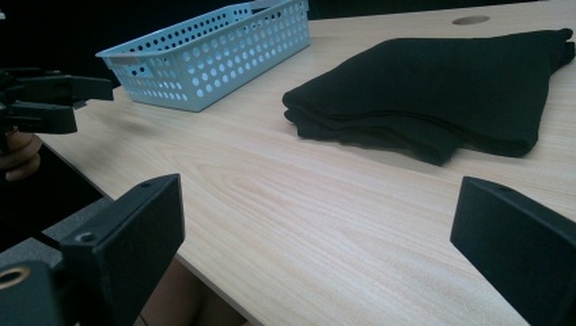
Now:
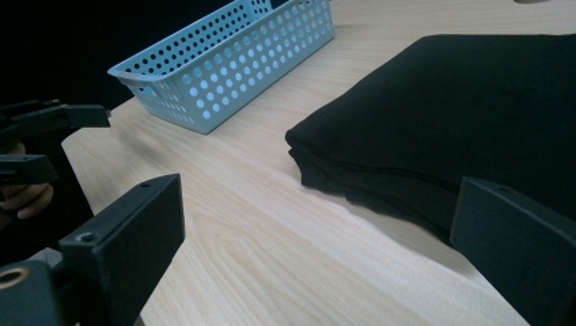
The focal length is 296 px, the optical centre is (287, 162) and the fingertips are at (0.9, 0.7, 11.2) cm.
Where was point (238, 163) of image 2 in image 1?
[234, 129]
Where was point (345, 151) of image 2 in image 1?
[335, 107]
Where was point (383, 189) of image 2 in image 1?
[372, 124]
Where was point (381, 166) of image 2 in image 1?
[367, 112]
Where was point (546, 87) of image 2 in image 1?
[482, 63]
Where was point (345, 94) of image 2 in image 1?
[331, 70]
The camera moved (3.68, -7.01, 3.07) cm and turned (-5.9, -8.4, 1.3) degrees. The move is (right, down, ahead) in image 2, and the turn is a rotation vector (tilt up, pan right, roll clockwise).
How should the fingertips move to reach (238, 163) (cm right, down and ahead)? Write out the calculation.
In image 1: (234, 129)
Lens distortion: small
Corrected for the turn = (234, 129) rotated by (5.9, 8.4, -1.3) degrees = (276, 99)
Shift in y = 99 - 163 = -64 px
Pixels from centre = 99 - 162 = -63 px
Depth = (focal length * move down - pixels from centre * move ahead) / shift = (296 * (-7.01) - (-63) * 3.07) / (-64) = (-2074.96 - (-193.41)) / (-64) = -1881.55 / (-64) = 29.4 cm
Right of the camera = (x - centre x) * depth / focal length = (238 - 287) * 29.4 / 296 = -4.9 cm
Down from the camera = (y - centre y) * depth / focal length = (163 - 162) * 29.4 / 296 = 0.1 cm
From the fingertips = (right, down, depth) - fingertips = (-4.9, 0.1, 29.4) - (0.9, 0.7, 11.2) = (-5.8, -0.6, 18.2) cm
Would closing now pinch that exact spot? no
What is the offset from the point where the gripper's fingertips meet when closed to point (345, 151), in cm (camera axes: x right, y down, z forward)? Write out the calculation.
In image 1: (335, 107)
Lens distortion: small
Corrected for the turn = (335, 107) rotated by (5.9, 8.4, -1.3) degrees = (381, 70)
Shift in y = 70 - 151 = -81 px
Pixels from centre = 70 - 162 = -92 px
Depth = (focal length * move down - pixels from centre * move ahead) / shift = (296 * (-7.01) - (-92) * 3.07) / (-81) = (-2074.96 - (-282.44)) / (-81) = -1792.52 / (-81) = 22.1 cm
Right of the camera = (x - centre x) * depth / focal length = (345 - 287) * 22.1 / 296 = 4.3 cm
Down from the camera = (y - centre y) * depth / focal length = (151 - 162) * 22.1 / 296 = -0.8 cm
From the fingertips = (right, down, depth) - fingertips = (4.3, -0.8, 22.1) - (0.9, 0.7, 11.2) = (3.4, -1.5, 10.9) cm
Would closing now pinch that exact spot? no
